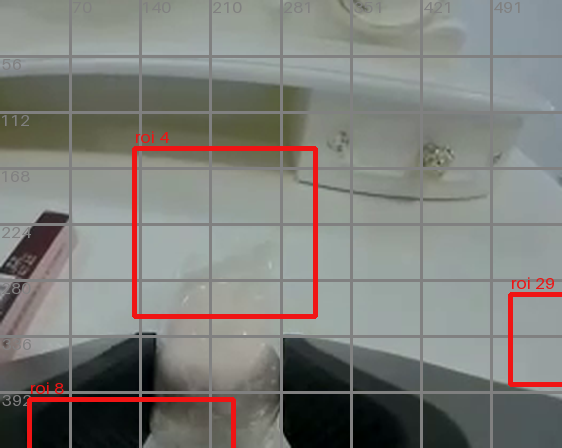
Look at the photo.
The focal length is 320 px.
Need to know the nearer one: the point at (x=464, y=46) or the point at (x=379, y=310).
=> The point at (x=379, y=310) is the nearer one.
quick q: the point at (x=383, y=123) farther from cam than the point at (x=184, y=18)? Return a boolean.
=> false
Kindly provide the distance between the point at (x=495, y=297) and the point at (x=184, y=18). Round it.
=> I'd say 32 centimeters.
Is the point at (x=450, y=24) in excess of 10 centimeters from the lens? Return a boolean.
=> true
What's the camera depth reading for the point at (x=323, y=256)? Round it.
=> Depth: 19 centimeters.
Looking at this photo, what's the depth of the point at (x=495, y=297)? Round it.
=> 18 centimeters.
